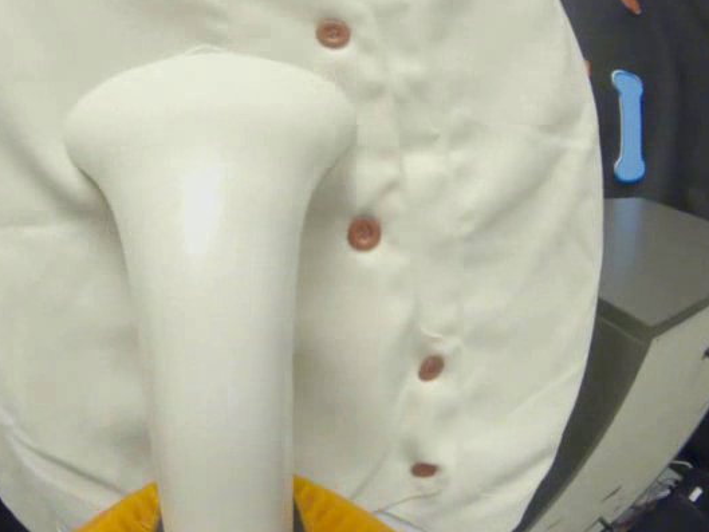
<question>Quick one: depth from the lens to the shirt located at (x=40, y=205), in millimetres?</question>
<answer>138 mm.</answer>
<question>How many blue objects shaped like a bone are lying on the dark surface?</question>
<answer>Just one</answer>
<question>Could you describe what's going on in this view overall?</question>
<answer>A smooth white device with a flared head is held in front of a cream-coloured garment with reddish-brown buttons. Bits of orange show at the bottom edge on either side of the device. To the right there is a dark background with a blue bone-shaped item, a grey box-like object and some cables in the lower corner.</answer>
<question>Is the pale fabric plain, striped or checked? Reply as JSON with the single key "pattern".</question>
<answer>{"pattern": "plain"}</answer>
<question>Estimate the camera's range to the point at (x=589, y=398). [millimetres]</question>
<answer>296 mm.</answer>
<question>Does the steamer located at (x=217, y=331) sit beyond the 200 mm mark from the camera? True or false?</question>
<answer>False.</answer>
